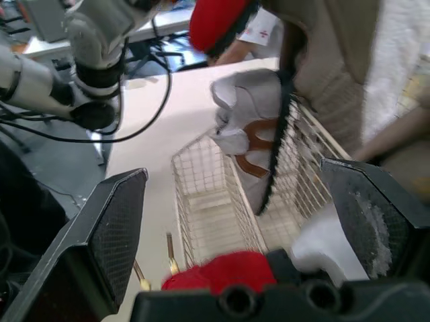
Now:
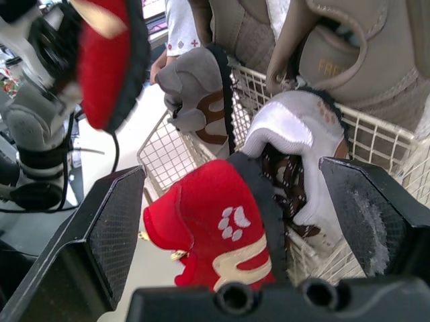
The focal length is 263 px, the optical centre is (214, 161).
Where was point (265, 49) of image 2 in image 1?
[348, 111]
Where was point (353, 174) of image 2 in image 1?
on the gripper
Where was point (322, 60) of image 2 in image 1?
[423, 178]
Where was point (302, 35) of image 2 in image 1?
[411, 143]
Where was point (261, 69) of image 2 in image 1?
[333, 128]
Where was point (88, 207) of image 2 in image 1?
on the gripper
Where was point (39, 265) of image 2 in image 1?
on the gripper
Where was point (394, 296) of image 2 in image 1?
on the gripper
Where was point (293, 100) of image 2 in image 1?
hidden
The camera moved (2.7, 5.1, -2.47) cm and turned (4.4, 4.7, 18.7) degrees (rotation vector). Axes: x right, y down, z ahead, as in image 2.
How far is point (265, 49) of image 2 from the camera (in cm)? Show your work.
In image 1: (348, 111)
Lens distortion: small
Without the rotation = (348, 111) rotated by (-4.4, -4.7, -18.7) degrees = (302, 98)
Disparity in y = 98 − 49 = 49 px
Pixels from centre = 98 − 161 = -63 px
Depth = (focal length × move down − pixels from centre × move ahead) / disparity = (263 × 5.1 − (-63) × (-2.47)) / 49 = (1341.3 − 155.61) / 49 = 1185.69 / 49 = 24.2 cm
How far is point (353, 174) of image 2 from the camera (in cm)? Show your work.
In image 1: it moves with the camera, so can't triangulate
Estimated depth ≈ 8.2 cm
